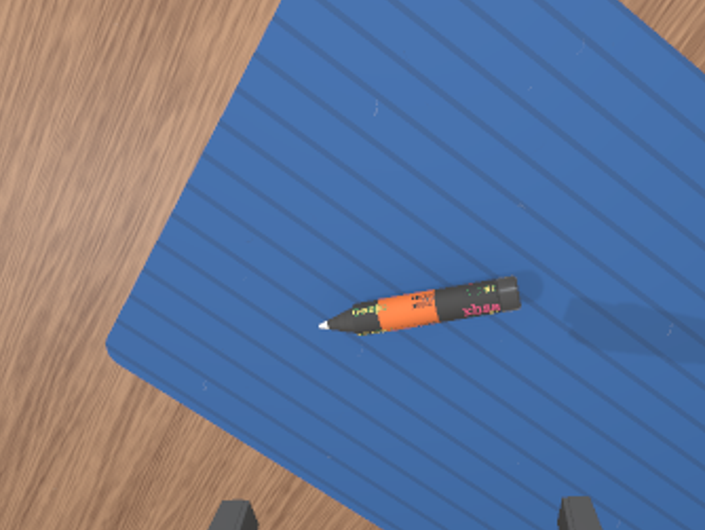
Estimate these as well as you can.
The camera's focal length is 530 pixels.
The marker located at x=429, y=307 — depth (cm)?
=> 21.8 cm
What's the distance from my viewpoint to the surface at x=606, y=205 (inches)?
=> 8.0 in
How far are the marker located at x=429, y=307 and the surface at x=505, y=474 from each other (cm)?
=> 9.9 cm
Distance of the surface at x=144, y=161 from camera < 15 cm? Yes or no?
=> no
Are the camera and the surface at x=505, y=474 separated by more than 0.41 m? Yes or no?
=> no
